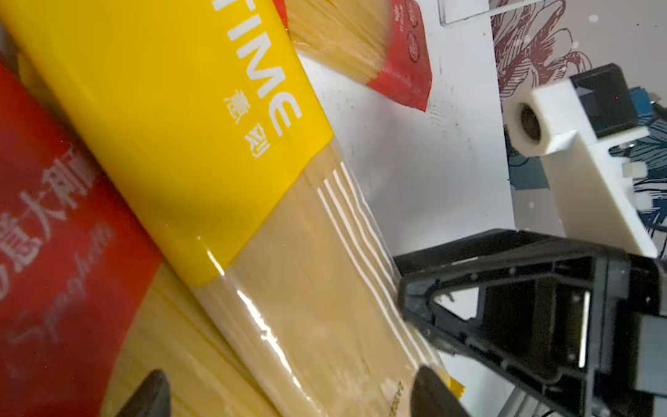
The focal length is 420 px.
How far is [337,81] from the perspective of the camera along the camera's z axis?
0.266m

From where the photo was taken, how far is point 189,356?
12.6cm

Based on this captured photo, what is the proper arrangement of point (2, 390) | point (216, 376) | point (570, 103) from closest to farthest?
point (2, 390) → point (216, 376) → point (570, 103)

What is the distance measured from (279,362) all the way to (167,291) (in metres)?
0.043

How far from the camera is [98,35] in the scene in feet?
0.320

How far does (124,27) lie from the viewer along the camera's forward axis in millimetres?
100

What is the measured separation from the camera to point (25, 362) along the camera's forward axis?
3.41 inches

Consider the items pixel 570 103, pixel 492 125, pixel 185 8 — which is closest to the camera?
pixel 185 8

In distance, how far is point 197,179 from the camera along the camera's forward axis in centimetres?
12.0

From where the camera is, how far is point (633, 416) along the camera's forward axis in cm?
18.6

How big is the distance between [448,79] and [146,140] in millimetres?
383

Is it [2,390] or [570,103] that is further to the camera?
[570,103]

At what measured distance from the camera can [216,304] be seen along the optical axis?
0.129m

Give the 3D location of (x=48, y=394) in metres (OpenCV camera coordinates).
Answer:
(-0.062, 0.037, 0.090)

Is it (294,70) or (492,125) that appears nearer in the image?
(294,70)

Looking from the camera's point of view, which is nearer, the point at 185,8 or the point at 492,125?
the point at 185,8

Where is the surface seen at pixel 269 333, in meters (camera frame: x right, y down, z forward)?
(-0.022, 0.037, 0.140)

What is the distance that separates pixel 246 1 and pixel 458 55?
399mm

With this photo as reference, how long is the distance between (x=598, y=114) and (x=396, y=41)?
0.394 feet

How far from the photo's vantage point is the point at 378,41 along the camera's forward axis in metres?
0.255

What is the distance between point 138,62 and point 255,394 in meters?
0.106

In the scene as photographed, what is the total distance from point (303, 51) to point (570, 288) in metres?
0.160

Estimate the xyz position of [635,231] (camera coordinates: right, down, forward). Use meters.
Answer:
(0.137, 0.008, 0.213)
